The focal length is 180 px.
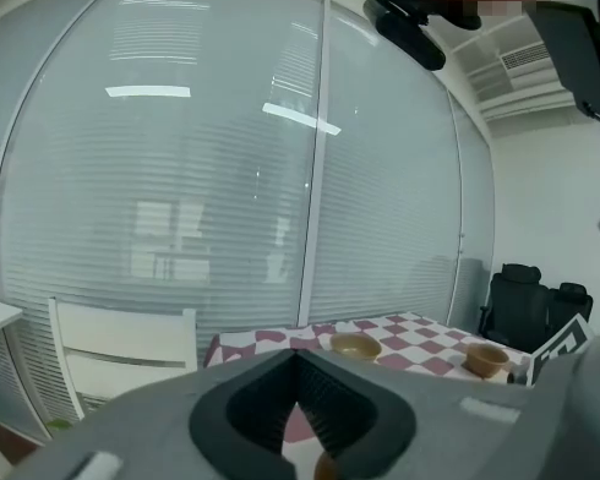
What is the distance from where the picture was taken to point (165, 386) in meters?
0.052

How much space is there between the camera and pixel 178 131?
389 mm

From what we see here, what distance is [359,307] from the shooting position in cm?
63.7

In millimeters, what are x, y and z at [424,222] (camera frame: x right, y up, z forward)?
(582, 91, 783)

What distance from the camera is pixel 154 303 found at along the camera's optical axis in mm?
371

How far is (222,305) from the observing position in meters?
0.445

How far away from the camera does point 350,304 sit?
62.1 centimetres

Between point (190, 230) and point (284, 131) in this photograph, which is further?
point (284, 131)

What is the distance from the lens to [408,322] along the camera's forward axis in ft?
1.948

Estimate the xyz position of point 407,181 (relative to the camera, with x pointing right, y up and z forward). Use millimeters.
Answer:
(459, 255, 727)

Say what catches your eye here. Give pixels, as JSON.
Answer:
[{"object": "black chair", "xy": [523, 299]}]

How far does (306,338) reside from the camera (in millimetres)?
439

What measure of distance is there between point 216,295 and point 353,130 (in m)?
0.699

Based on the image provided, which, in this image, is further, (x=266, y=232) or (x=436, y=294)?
(x=436, y=294)

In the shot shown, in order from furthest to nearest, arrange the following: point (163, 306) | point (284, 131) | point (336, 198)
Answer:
point (336, 198), point (284, 131), point (163, 306)

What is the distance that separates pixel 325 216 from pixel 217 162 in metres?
0.342

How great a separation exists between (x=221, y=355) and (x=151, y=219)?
35.4cm

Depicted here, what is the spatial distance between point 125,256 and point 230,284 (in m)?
0.278
